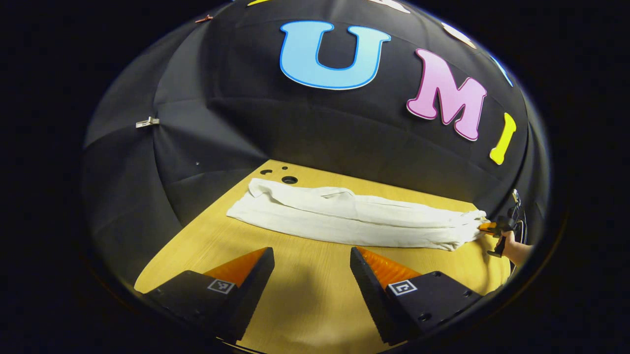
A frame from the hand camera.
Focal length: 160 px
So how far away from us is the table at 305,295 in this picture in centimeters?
18.9 cm
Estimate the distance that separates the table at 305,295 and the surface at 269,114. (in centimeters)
54.0 cm
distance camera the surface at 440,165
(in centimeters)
46.1 cm
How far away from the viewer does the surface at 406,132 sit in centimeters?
41.7 cm
